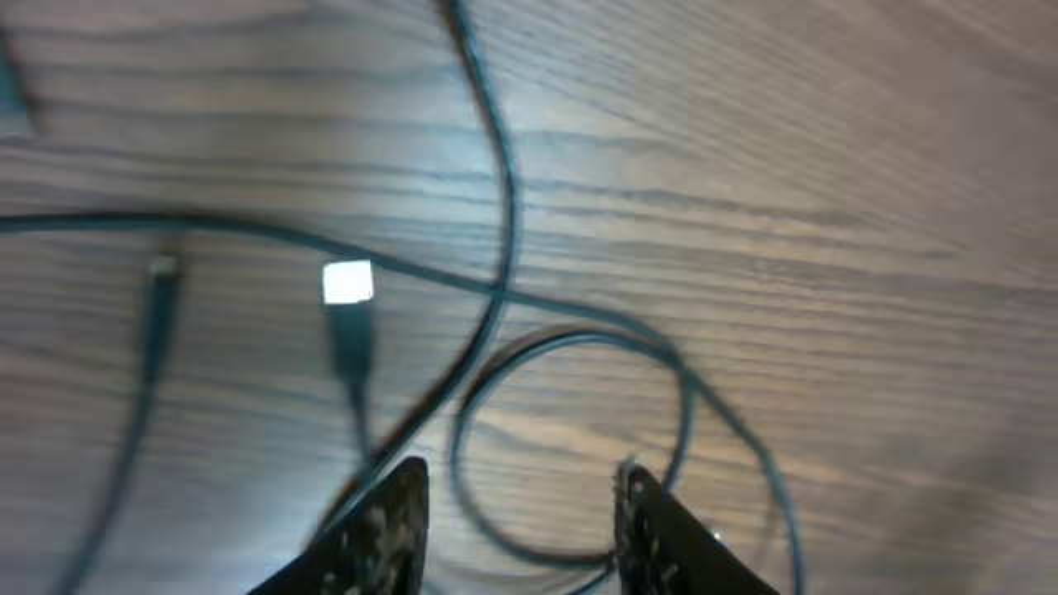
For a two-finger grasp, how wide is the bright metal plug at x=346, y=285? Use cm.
1.6 centimeters
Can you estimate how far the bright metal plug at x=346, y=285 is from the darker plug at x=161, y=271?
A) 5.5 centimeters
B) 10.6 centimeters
A) 5.5 centimeters
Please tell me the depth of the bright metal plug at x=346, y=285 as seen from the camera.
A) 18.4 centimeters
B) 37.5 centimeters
A) 18.4 centimeters
